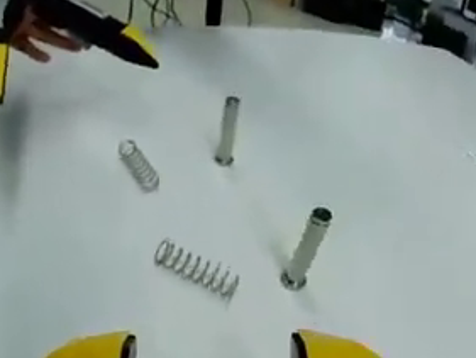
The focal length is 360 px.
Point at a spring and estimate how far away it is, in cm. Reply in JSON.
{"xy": [180, 262], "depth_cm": 21.6}
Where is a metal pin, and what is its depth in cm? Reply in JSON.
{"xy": [293, 275], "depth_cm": 20.2}
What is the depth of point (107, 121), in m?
0.340
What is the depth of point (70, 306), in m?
0.182
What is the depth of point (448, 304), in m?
0.198
